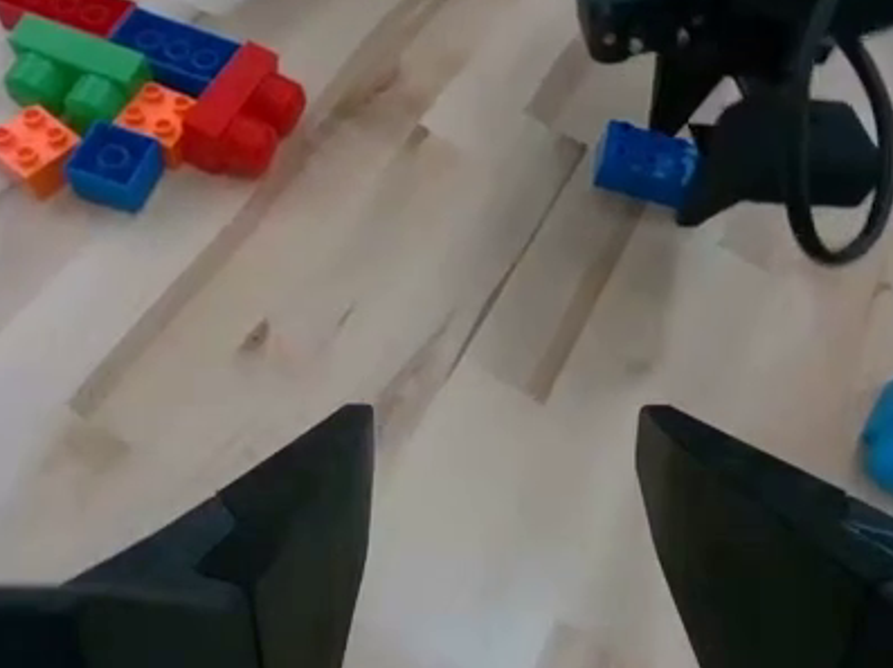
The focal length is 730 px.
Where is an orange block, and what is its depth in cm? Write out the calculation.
Pixel: (34, 142)
Edges: (4, 125), (64, 171)
Span in pixels = √((64 − 4)² + (171 − 125)²) = 76 px
True span ≈ 3.3 cm
Depth = focal length × true span / span in pixels = 730 × 3.3 / 76 = 31.7 cm
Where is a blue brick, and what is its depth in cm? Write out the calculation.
Pixel: (190, 52)
Edges: (113, 32), (218, 70)
Span in pixels = √((218 − 113)² + (70 − 32)²) = 112 px
True span ≈ 5.9 cm
Depth = focal length × true span / span in pixels = 730 × 5.9 / 112 = 38.5 cm
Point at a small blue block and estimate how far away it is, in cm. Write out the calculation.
Pixel: (113, 165)
Edges: (79, 148), (154, 186)
Span in pixels = √((154 − 79)² + (186 − 148)²) = 84 px
True span ≈ 3.8 cm
Depth = focal length × true span / span in pixels = 730 × 3.8 / 84 = 33.0 cm
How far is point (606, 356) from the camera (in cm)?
35.2
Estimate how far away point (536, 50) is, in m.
0.443
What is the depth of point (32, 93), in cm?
34.9
